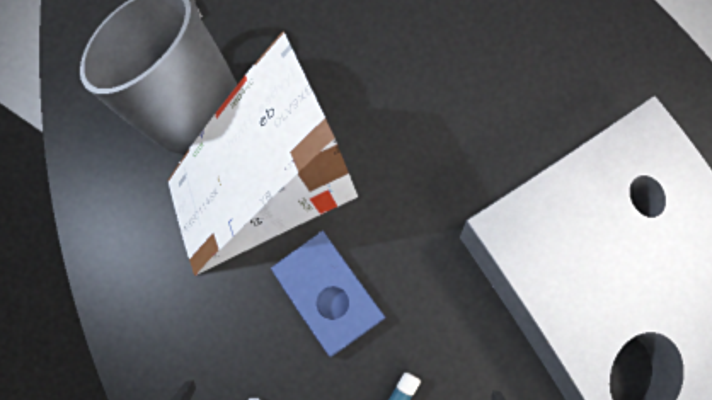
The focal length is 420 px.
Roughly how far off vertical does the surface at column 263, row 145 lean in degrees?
around 57°
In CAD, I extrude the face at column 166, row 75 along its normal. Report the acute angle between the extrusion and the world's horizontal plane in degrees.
around 0°
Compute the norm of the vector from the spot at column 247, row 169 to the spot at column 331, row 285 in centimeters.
around 8 centimeters
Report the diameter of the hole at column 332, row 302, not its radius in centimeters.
around 2 centimeters
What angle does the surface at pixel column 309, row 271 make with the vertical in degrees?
around 90°
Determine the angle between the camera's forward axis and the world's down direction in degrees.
around 21°
